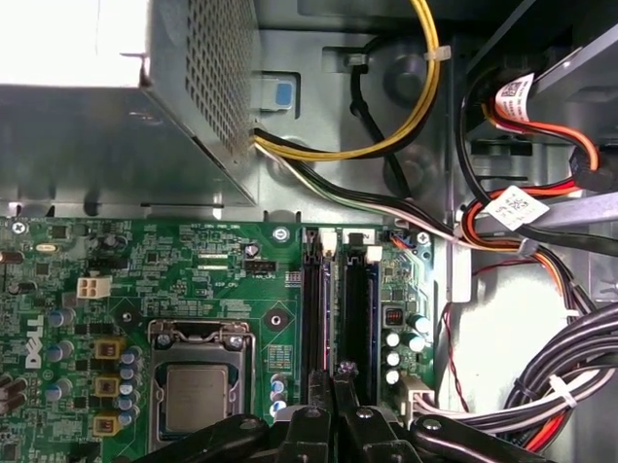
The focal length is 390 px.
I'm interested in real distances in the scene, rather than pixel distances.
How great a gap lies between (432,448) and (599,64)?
0.412 ft

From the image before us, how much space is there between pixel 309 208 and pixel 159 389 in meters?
0.118

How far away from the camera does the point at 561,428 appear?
0.144 meters

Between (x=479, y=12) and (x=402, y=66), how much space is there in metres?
0.044

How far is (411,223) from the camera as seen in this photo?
19.6cm

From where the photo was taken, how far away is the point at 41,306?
7.51 inches

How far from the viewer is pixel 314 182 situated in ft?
0.623

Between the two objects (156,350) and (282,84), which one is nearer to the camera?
(156,350)

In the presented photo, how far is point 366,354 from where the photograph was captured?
7.10 inches

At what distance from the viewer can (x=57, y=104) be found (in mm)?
64

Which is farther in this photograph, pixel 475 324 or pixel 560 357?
pixel 475 324

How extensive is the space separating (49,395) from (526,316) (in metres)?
0.253

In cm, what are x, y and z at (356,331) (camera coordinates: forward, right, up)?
(18.6, 2.3, -4.8)

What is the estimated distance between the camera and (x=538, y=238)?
137 mm

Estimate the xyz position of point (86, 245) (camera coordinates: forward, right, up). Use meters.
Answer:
(0.194, -0.113, -0.007)

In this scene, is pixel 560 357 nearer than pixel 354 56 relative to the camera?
Yes

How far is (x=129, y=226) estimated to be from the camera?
0.195 metres
